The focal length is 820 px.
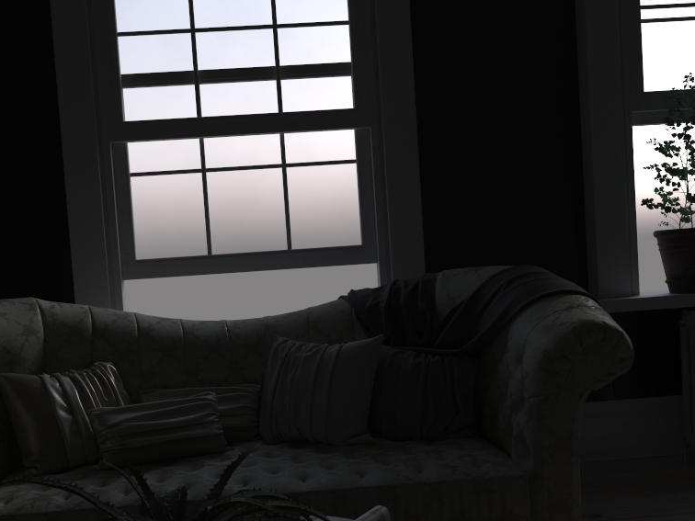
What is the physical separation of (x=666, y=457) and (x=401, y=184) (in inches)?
83.3

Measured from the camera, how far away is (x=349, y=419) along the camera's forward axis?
331 cm

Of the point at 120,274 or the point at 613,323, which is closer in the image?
the point at 613,323

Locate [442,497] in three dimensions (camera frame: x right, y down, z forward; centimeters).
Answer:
(33, 82, 280)

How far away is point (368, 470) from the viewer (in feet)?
9.60

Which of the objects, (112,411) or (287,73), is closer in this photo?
(112,411)

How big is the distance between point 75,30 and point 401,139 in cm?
176

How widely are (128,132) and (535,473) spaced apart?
2.66 meters

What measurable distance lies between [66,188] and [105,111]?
1.47 feet

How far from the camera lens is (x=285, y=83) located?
434cm

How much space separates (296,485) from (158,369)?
1103 mm

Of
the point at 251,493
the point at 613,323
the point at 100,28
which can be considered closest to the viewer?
the point at 251,493

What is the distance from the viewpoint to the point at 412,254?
4346 millimetres

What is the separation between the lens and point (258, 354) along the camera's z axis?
3.72 m

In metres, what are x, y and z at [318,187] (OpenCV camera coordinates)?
(-0.16, -0.39, 4.41)

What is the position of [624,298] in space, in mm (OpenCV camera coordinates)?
(1451, 201, 4350)

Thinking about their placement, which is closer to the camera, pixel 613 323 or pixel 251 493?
pixel 251 493

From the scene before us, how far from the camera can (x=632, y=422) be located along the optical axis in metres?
4.59

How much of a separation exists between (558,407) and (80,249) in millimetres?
2553

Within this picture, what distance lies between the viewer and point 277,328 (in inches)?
150

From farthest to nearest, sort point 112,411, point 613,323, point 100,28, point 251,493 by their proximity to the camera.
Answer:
1. point 100,28
2. point 112,411
3. point 613,323
4. point 251,493

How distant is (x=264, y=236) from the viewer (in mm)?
4373

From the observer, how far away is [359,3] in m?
4.36
